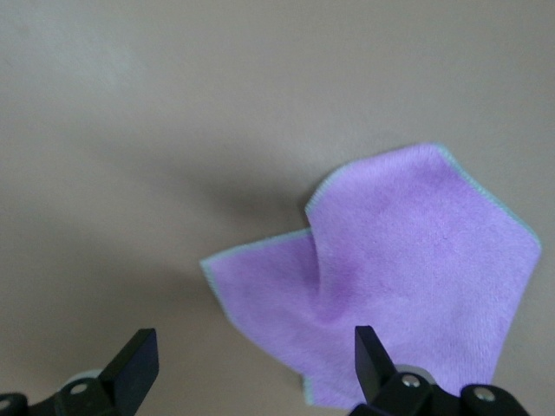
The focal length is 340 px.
> Distance between pixel [528, 116] and pixel [355, 217] please
Give it in centimetres. Number only.
14.8
> Report the depth value at pixel [93, 349]. Give it in centimetres. Number only.
30.1
> Say whether pixel [528, 116] sits closer to the lens than pixel [18, 90] does.
yes
> Q: distance between pixel [93, 349] and pixel [247, 41]? Give it in centimetres. Number only.
30.0
> camera to pixel [81, 68] distance pls
Give it in centimetres. Number only.
28.4
> Say whether pixel [247, 41] is located less than 34 cm from the camera that shot this.
yes
